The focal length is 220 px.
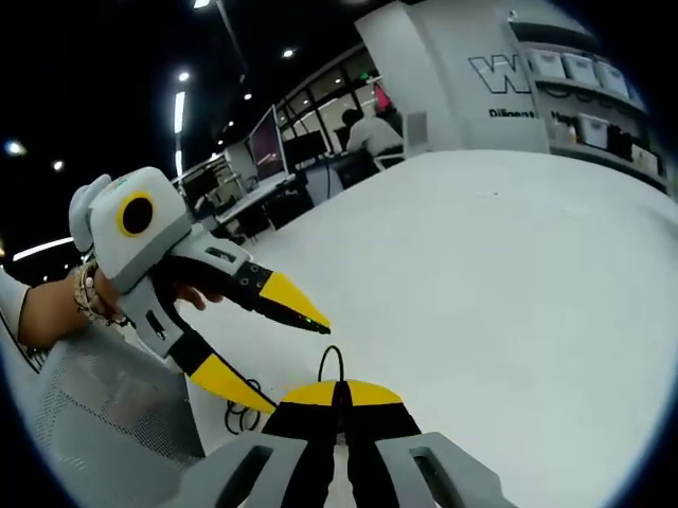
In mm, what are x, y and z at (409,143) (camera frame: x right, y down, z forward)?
(513, -954, 1462)

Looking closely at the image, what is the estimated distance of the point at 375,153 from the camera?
1.773 meters

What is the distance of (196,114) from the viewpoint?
8.071 feet

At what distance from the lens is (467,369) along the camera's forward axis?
5.49 inches

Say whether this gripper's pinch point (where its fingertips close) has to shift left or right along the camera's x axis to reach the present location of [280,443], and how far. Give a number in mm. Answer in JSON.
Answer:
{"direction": "left", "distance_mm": 22}

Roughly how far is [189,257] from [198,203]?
370.8 centimetres

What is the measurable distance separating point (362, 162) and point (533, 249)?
6.362 ft

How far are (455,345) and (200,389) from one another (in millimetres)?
280

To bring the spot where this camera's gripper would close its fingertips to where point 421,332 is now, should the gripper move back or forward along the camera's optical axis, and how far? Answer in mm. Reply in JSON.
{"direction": "forward", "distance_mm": 61}

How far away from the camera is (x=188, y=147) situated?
3.227 metres

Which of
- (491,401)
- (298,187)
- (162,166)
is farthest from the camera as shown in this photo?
(162,166)

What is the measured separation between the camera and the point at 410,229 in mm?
351

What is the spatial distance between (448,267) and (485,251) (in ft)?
0.193

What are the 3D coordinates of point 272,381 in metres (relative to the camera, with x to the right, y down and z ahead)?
(-0.067, 0.110, 0.192)

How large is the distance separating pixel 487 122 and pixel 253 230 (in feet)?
10.337

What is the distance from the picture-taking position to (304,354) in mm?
211

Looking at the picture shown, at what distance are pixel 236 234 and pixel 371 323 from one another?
3.578 metres

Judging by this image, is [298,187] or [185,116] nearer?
[298,187]

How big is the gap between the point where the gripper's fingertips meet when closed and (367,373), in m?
0.055

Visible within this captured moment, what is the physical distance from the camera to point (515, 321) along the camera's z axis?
15.1 cm

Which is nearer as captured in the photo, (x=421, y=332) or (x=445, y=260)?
(x=421, y=332)

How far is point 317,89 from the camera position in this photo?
3.095 meters

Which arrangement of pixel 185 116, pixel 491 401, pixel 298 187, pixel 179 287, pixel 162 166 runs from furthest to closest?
1. pixel 162 166
2. pixel 185 116
3. pixel 298 187
4. pixel 179 287
5. pixel 491 401

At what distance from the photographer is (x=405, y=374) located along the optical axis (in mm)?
159

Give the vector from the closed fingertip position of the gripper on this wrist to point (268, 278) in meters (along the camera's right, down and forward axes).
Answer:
(-0.048, -0.055, 0.005)

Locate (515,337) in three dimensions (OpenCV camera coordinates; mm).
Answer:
(145, 57, 140)
